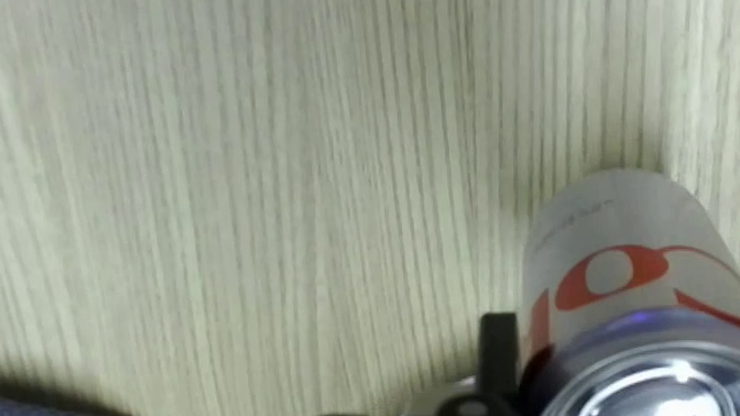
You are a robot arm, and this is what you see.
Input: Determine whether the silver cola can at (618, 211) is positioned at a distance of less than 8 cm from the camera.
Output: no
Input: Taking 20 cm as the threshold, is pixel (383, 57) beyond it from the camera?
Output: yes
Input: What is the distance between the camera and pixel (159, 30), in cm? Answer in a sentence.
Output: Pixel (159, 30) sits 27.0 cm from the camera.
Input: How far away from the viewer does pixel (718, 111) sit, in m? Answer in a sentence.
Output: Pixel (718, 111) lies at roughly 0.249 m from the camera.
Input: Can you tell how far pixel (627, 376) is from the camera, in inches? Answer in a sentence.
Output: Pixel (627, 376) has a depth from the camera of 5.4 in.
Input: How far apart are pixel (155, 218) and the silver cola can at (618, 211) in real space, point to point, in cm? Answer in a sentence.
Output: A string stretched from pixel (155, 218) to the silver cola can at (618, 211) would measure 16.5 cm.
